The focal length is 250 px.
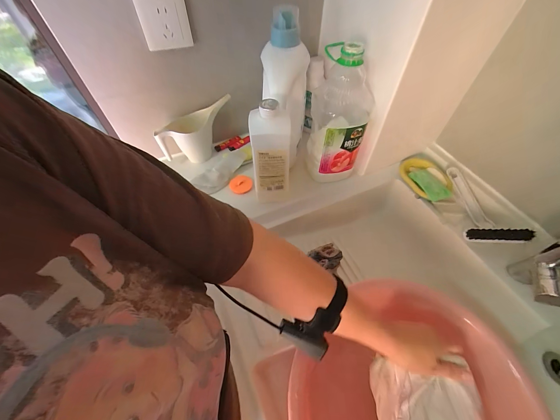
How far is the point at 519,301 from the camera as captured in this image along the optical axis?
0.511 metres

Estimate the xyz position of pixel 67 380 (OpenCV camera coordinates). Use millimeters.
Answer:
(-117, 94, 136)

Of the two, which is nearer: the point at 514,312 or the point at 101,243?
the point at 101,243

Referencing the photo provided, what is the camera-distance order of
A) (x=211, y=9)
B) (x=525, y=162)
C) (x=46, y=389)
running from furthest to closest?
(x=525, y=162) → (x=211, y=9) → (x=46, y=389)

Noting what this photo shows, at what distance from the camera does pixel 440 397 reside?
1.232ft

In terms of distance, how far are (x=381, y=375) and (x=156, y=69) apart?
2.402 feet

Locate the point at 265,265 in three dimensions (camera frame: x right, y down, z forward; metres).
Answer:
(-0.018, 0.069, 0.310)

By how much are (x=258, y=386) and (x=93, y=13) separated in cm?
72.8

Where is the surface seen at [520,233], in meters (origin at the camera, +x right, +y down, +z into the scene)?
(0.490, 0.047, 0.507)

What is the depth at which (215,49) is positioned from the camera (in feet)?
1.832

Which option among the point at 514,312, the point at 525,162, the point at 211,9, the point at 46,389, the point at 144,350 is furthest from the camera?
the point at 525,162

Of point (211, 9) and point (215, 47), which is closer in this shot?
point (211, 9)

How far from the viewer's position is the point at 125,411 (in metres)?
0.152

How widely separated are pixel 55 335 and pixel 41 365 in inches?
0.54

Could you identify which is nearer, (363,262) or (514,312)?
(514,312)

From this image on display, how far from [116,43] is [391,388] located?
800 mm

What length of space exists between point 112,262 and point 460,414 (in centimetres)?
49.4

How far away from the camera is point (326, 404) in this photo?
1.576 feet

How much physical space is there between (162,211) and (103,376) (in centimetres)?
12.0

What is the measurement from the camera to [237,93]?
72.5cm

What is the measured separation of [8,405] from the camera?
0.118 metres

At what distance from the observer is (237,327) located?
0.456m

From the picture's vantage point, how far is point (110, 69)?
1.744ft
